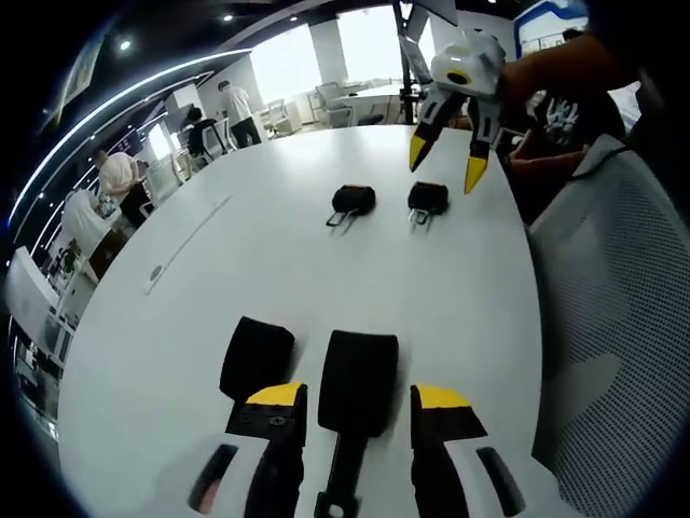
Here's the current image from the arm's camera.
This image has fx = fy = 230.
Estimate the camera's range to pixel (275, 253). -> about 28.3 centimeters
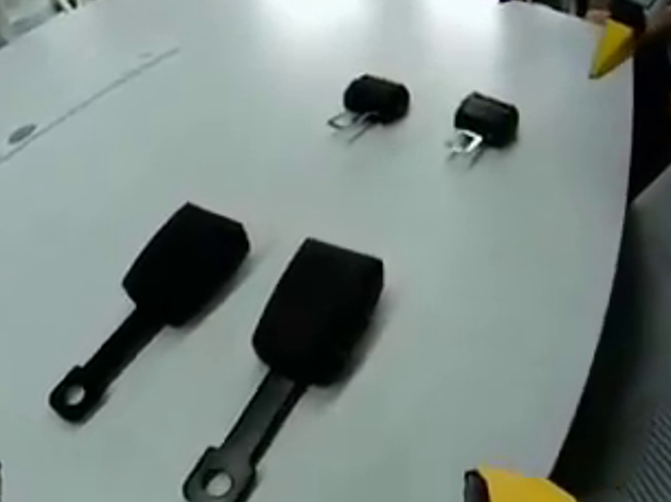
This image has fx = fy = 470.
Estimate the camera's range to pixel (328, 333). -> about 23.0 centimeters
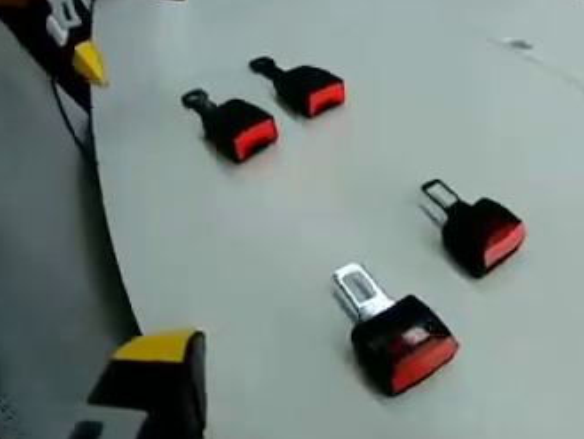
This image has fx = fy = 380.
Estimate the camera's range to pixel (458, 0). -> about 58.6 centimeters
